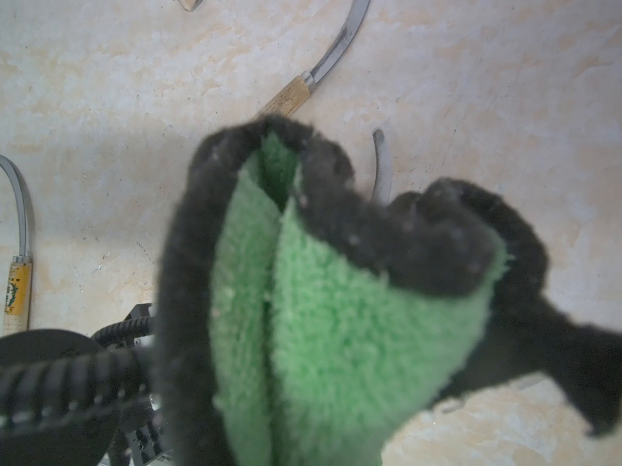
* **camera-to-spot at pixel (90,319) distance:** 32 cm
* **direct distance the labelled sickle at (18,287)–the spot at pixel (425,89):** 54 cm
* **the spot at pixel (112,46) depth estimate:** 33 cm
* **lens-to-spot at pixel (381,136) distance:** 26 cm
* **estimated depth of the labelled sickle at (18,287):** 32 cm
* **range to the spot at pixel (10,135):** 35 cm
